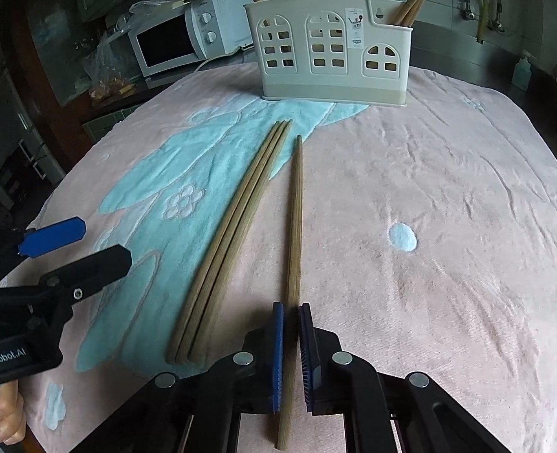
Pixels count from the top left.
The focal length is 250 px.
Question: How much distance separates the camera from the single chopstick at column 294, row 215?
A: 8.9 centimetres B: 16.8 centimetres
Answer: B

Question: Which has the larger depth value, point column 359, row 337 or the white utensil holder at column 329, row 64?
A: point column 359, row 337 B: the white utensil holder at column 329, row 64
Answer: B

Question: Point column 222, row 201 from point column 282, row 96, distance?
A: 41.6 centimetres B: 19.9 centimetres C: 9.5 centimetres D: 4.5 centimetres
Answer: B

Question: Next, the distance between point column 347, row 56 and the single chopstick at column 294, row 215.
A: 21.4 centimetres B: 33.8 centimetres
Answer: A

